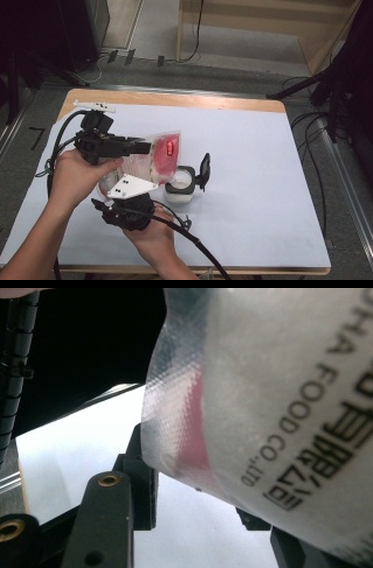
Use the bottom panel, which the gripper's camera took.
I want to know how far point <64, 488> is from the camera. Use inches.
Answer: Approximately 10 inches.
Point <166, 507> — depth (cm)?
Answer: 22 centimeters, roughly.
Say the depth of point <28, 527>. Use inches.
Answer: Somewhere near 2 inches.
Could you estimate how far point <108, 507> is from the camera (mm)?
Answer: Roughly 64 millimeters from the viewpoint.
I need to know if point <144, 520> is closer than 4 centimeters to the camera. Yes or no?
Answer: No
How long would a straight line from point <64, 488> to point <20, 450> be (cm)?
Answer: Estimated: 9 centimeters.
